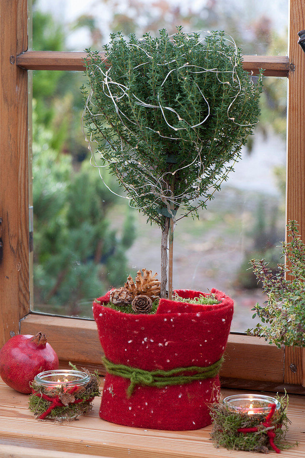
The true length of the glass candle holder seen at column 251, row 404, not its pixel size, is 7.9 cm.
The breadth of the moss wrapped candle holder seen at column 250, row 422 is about 10.0 cm.
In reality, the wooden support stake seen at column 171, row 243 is 0.7 cm wide.
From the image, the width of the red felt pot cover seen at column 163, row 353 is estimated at 20.1 cm.
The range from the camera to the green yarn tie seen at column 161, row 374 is 91.2 cm.
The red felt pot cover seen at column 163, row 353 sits 90.5 cm from the camera.
